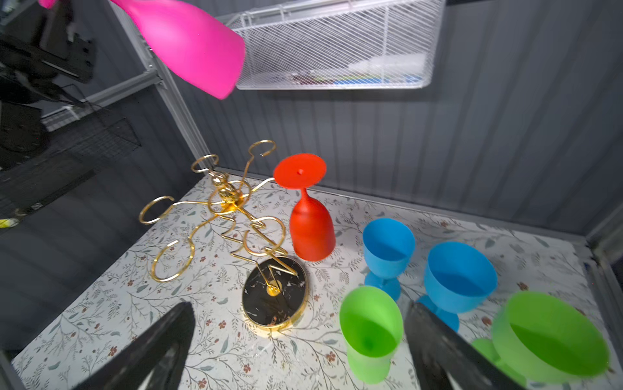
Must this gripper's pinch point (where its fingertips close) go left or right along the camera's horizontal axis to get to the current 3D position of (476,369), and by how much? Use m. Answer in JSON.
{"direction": "right", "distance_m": 0.049}

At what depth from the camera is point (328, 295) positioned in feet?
1.596

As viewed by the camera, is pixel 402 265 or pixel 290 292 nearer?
pixel 402 265

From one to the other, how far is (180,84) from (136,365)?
891mm

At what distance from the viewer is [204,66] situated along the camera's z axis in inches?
10.12

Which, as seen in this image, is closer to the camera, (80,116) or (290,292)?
(290,292)

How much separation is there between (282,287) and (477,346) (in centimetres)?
37.3

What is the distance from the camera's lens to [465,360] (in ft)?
0.204

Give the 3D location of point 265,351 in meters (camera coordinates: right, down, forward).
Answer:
(-0.068, 0.301, 0.433)

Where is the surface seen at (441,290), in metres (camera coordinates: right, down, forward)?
(0.201, 0.133, 0.310)

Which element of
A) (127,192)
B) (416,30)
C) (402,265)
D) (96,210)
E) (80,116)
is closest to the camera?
(416,30)

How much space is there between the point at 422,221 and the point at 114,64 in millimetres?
978

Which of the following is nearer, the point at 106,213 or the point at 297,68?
the point at 297,68

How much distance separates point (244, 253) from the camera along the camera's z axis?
24.12 inches

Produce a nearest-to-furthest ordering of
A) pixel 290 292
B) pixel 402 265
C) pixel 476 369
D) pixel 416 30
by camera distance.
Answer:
pixel 476 369
pixel 416 30
pixel 402 265
pixel 290 292

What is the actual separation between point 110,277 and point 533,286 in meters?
1.038

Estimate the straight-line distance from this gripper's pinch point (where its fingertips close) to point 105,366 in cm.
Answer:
6.3

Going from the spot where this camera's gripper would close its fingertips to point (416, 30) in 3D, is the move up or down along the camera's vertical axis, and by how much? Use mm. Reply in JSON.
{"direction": "up", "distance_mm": 256}

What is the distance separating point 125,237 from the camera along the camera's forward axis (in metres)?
0.753

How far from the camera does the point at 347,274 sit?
0.512m

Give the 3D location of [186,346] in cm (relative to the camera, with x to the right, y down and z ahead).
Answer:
(-4.6, 6.0, 8.9)

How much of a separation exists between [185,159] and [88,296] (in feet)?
1.677

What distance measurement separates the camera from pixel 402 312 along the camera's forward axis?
1.433 ft

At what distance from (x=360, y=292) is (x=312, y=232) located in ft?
0.358

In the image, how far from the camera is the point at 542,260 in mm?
454

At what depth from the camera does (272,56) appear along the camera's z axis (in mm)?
440

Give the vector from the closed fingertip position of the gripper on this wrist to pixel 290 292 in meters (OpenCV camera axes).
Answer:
(-0.020, 0.164, 0.393)
